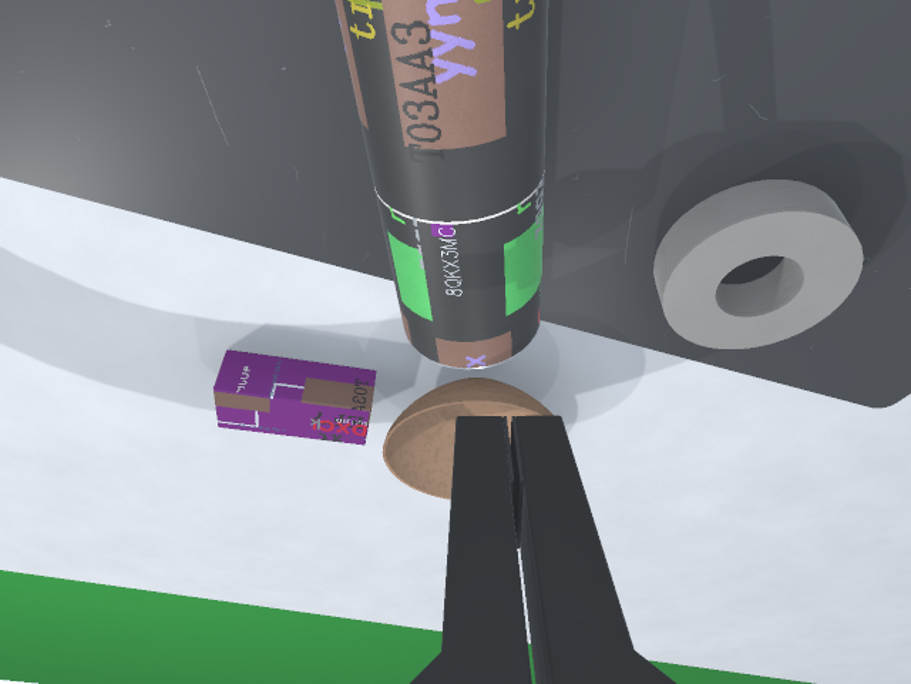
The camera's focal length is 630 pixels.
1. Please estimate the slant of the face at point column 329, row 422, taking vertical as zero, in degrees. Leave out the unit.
90
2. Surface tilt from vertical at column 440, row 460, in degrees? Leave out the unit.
38
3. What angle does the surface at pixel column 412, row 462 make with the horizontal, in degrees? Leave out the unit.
60
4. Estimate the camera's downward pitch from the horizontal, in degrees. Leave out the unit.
42
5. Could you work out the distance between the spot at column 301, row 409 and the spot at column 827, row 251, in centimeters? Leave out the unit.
22.9
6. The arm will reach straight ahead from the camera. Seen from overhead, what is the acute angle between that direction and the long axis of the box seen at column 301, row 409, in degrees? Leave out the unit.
79
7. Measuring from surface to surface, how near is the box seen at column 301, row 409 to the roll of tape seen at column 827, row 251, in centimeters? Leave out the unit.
13.9
